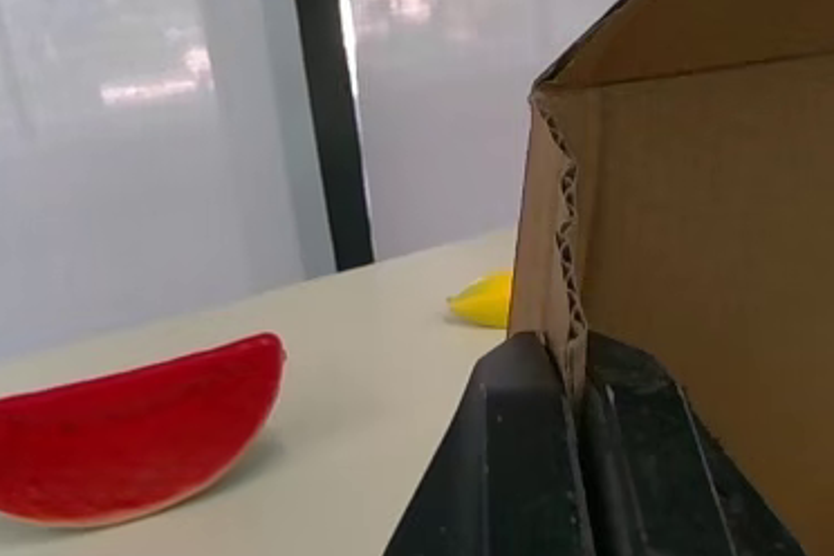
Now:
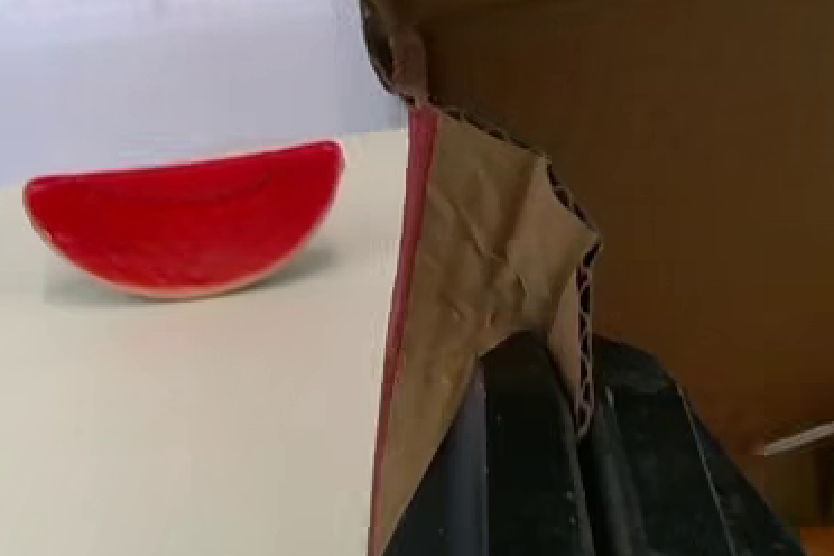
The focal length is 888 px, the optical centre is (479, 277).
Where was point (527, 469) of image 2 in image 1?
on the gripper
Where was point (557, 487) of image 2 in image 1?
on the gripper
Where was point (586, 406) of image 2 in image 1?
on the gripper
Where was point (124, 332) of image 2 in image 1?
out of view
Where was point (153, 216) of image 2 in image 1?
[79, 434]
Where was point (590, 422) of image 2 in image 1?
on the gripper
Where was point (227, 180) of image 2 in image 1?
[163, 382]
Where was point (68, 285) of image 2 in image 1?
out of view
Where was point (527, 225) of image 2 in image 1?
moved
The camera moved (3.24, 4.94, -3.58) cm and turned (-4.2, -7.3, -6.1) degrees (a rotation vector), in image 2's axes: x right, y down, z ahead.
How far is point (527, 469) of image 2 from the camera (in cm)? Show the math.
In image 1: it moves with the camera, so can't triangulate
Depth ≈ 6.7 cm
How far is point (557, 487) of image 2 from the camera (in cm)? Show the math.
In image 1: it moves with the camera, so can't triangulate
Depth ≈ 6.5 cm
